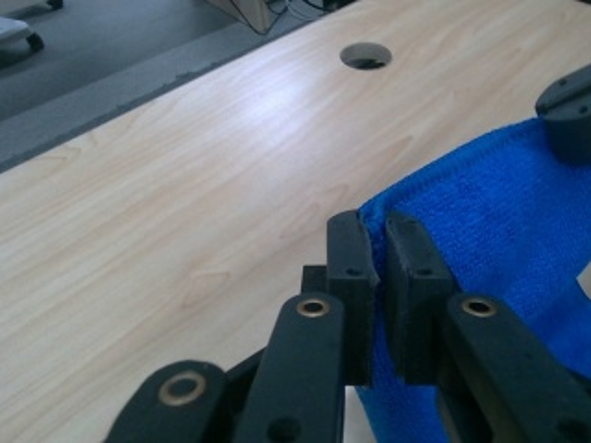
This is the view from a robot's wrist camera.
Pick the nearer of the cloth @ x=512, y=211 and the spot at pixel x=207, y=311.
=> It's the cloth @ x=512, y=211.
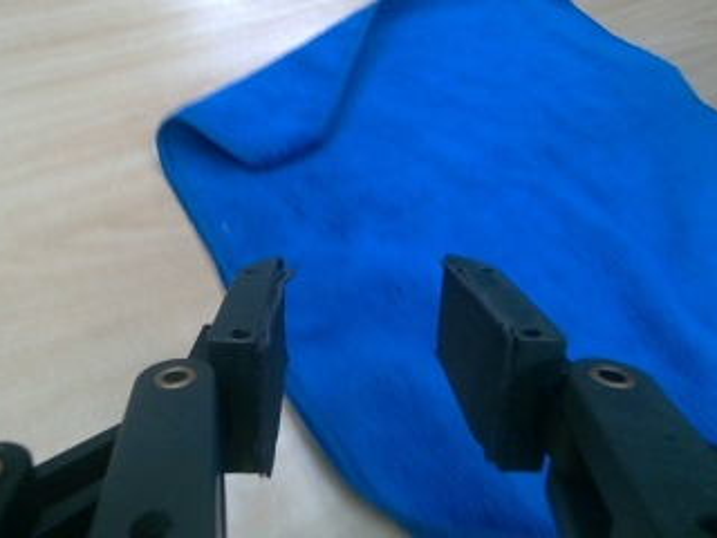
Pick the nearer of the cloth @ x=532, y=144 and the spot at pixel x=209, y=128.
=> It's the spot at pixel x=209, y=128.
